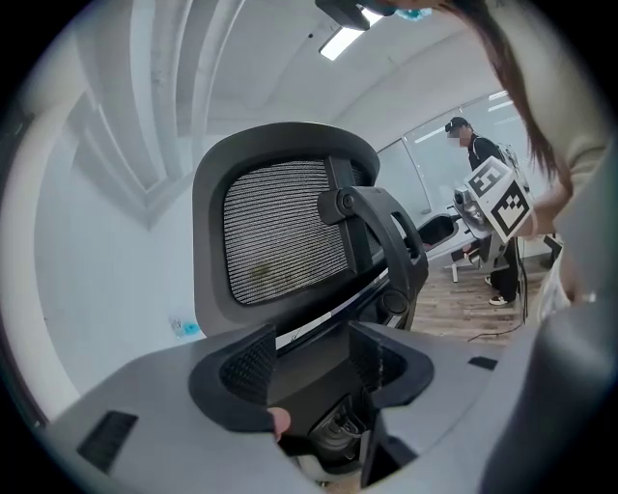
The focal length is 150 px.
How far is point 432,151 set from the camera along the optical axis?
62.11 inches

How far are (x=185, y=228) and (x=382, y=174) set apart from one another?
9.375 feet

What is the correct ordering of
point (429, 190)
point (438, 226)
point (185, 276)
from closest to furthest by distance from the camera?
point (438, 226) → point (185, 276) → point (429, 190)

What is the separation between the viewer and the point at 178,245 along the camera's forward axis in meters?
0.841

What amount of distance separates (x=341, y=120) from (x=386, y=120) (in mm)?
687

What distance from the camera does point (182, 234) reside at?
867mm

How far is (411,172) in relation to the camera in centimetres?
191.3

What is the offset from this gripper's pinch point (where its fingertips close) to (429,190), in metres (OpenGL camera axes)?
(1.868, 0.955, -1.719)

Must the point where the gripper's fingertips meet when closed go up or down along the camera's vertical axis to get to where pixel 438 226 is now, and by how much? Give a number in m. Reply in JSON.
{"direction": "up", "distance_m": 0.092}

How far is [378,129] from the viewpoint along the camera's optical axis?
1792mm

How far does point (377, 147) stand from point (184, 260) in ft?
9.990

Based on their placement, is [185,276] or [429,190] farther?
[429,190]

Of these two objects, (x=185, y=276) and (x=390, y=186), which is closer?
(x=185, y=276)

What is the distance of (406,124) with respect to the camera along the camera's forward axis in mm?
1595

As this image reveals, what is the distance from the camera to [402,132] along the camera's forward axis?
68.38 inches

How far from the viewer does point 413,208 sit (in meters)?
2.098

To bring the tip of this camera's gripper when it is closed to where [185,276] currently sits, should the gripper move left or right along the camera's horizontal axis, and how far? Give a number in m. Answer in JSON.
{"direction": "left", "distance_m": 0.893}

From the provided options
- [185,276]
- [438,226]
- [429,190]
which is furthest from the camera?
[429,190]

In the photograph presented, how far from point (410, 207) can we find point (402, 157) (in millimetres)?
853

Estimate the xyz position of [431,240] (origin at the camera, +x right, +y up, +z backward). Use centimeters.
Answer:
(22.1, 1.3, -22.0)

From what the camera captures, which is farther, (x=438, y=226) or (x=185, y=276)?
(x=185, y=276)

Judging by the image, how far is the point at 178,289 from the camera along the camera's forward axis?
0.795m

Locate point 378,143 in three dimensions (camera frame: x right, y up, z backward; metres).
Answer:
(1.162, 1.787, -2.041)

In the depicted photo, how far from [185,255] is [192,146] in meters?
0.756

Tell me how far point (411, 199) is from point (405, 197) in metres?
0.120

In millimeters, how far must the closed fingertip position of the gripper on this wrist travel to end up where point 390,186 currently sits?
2803

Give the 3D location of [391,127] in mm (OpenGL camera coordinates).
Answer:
(1265, 1864, -1702)
